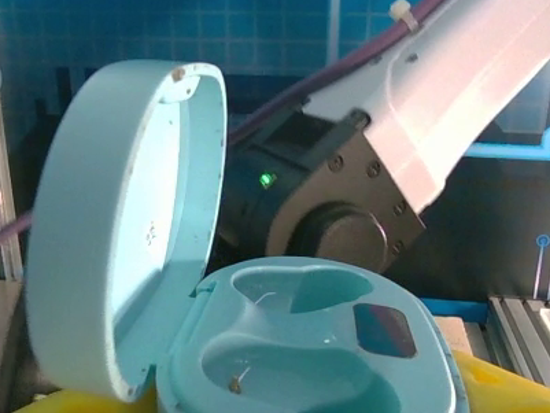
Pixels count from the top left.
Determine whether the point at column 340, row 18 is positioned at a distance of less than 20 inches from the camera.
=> no
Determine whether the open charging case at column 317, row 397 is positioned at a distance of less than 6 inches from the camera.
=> yes
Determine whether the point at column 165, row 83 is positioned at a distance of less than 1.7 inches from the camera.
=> no
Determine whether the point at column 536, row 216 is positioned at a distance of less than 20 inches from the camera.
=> no
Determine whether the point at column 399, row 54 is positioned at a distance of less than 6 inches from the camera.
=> no
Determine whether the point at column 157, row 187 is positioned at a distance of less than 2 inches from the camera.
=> no
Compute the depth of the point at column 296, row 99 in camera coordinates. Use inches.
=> 9.9 inches or so.
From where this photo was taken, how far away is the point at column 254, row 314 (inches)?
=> 3.1 inches.
